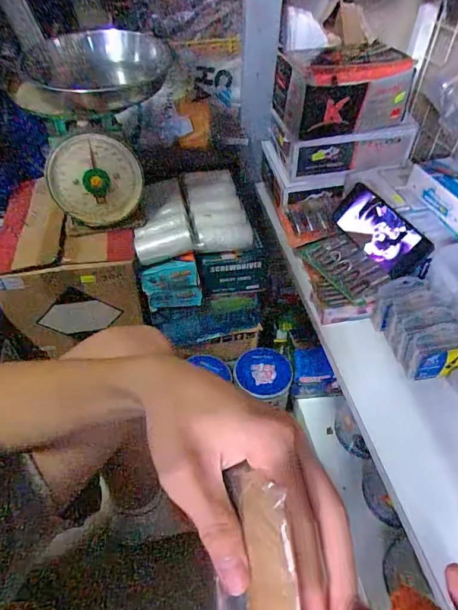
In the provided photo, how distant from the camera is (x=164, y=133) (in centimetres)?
77.9

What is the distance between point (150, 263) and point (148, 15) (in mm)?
652

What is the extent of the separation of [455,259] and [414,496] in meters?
0.355

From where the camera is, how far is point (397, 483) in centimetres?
60.3

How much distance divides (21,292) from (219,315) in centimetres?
33.4

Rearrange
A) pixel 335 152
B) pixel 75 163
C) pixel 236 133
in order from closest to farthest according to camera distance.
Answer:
pixel 75 163 < pixel 335 152 < pixel 236 133

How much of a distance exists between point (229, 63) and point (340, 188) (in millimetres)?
329

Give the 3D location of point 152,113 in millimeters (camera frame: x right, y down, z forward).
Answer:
(-144, -362, 743)

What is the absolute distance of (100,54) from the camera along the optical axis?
60.0 cm

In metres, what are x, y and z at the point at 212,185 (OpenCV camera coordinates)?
(-0.030, -0.225, 0.741)

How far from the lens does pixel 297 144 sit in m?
0.662

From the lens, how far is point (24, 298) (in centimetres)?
61.5

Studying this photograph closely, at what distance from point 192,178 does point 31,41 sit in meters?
0.322

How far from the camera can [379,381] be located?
616mm

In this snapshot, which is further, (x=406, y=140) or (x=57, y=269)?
(x=406, y=140)

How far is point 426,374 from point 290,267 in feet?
0.901

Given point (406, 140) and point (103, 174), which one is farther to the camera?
point (406, 140)

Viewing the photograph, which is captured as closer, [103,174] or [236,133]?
[103,174]

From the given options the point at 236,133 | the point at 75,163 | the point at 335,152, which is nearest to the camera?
the point at 75,163

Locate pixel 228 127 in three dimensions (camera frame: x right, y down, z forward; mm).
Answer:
(-1, -350, 780)

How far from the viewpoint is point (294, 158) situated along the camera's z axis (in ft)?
2.224

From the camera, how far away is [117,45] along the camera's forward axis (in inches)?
23.99

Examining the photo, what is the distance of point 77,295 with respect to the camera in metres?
0.620
